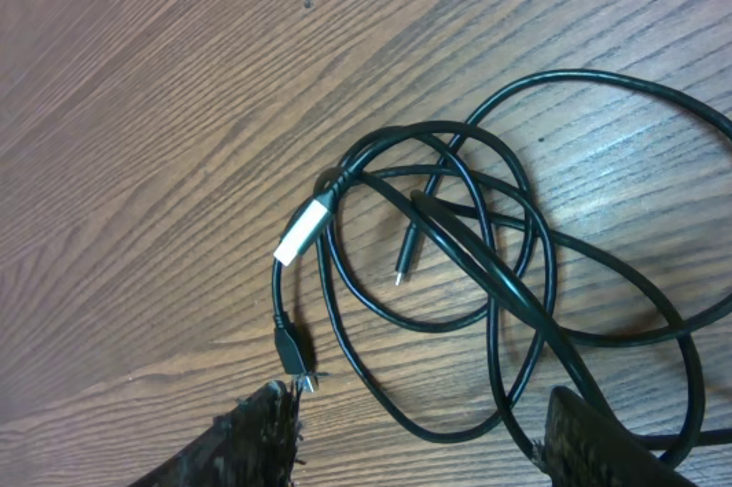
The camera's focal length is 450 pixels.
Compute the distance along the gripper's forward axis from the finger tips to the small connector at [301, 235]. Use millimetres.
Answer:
82
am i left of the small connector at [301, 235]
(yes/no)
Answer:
no
